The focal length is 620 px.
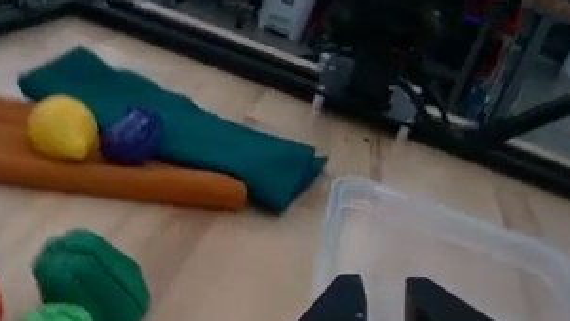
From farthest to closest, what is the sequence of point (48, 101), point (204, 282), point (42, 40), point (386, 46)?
point (386, 46)
point (42, 40)
point (48, 101)
point (204, 282)

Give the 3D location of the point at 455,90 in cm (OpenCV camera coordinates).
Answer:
(96.2, -39.3, 344.4)

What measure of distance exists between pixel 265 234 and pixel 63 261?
18.8 cm

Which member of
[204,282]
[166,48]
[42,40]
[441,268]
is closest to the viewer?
[204,282]

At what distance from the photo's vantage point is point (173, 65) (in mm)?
725

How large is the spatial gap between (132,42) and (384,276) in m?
0.458

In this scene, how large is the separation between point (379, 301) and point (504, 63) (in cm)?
315.8

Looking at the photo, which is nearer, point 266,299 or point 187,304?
point 187,304

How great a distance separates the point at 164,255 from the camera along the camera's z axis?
388 mm

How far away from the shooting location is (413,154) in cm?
70.6

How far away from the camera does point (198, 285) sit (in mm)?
370

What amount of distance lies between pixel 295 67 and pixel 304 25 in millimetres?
4123

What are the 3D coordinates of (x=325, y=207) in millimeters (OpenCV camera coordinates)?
(35, 40, 514)

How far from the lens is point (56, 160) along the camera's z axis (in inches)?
16.91

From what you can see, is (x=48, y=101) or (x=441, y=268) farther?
(x=441, y=268)

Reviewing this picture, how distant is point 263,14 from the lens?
16.151 ft

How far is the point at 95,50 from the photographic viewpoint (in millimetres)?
691

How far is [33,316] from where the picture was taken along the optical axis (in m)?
0.236

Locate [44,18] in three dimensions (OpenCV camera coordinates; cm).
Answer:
(-26.5, -15.7, 71.4)

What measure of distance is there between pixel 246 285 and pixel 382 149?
0.350 meters

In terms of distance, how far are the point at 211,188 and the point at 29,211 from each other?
0.122 m

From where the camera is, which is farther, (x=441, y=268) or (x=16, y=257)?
(x=441, y=268)

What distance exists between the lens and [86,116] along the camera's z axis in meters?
0.444
